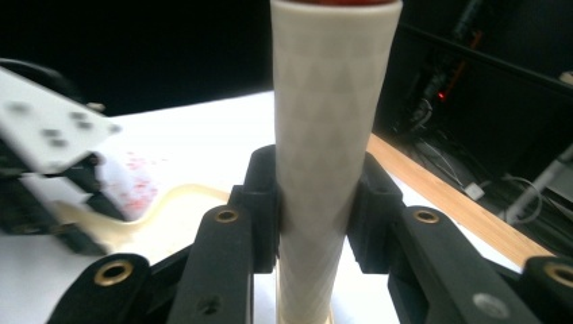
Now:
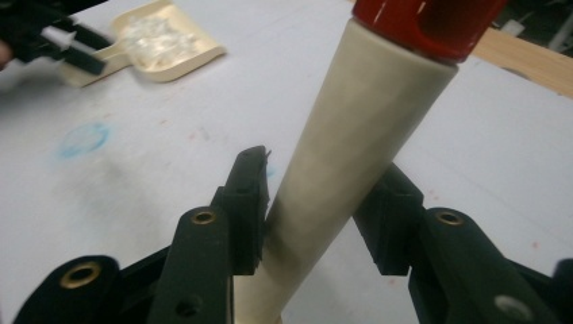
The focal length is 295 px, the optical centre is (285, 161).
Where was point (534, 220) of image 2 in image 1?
out of view
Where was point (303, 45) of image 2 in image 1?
hidden
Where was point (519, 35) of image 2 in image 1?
[480, 199]
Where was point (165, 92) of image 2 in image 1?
hidden
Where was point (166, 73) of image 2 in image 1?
hidden
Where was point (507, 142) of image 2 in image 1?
out of view
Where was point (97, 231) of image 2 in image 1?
out of view
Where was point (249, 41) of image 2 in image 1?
hidden
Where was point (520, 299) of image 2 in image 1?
on the gripper
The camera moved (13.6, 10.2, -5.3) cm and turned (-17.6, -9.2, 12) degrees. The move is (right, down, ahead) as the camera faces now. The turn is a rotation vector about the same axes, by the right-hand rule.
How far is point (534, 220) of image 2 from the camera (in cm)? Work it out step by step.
Match in image 1: out of view, so can't triangulate
Depth by eye ≈ 22.1 cm
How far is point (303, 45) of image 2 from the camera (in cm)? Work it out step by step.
Match in image 1: hidden, so can't triangulate
Depth by eye ≈ 37.4 cm
